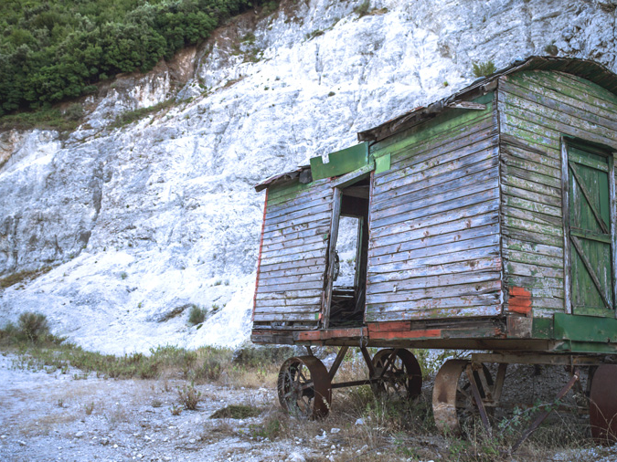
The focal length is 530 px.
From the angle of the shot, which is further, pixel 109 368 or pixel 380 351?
pixel 109 368

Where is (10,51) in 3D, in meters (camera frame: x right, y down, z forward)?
(-18.64, -11.25, 33.53)

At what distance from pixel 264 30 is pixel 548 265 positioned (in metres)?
27.2

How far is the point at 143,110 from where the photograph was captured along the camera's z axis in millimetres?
30021

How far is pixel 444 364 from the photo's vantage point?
6.62m

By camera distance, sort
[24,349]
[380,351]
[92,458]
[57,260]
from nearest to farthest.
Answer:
[92,458] → [380,351] → [24,349] → [57,260]

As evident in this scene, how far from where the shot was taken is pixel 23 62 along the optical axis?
32.4m

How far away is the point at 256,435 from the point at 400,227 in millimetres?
3498

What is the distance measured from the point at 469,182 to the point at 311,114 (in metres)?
18.9

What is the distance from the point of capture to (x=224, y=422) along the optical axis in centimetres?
798

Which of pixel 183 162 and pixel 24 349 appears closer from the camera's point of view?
pixel 24 349

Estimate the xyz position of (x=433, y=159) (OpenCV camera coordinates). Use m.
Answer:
(1.67, -0.96, 6.97)

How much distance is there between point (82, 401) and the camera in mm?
9448

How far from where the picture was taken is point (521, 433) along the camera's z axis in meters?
5.93

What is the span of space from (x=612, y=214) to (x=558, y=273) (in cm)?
142

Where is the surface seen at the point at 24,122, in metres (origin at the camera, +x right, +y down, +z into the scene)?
(-16.64, -6.35, 31.36)

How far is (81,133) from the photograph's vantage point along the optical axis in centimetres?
3003

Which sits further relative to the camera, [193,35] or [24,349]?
[193,35]

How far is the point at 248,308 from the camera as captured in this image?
58.9 feet

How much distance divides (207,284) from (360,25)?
1452 centimetres

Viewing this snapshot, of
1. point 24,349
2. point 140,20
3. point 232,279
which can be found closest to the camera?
point 24,349

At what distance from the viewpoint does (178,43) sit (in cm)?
3105

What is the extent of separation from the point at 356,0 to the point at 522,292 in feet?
81.4
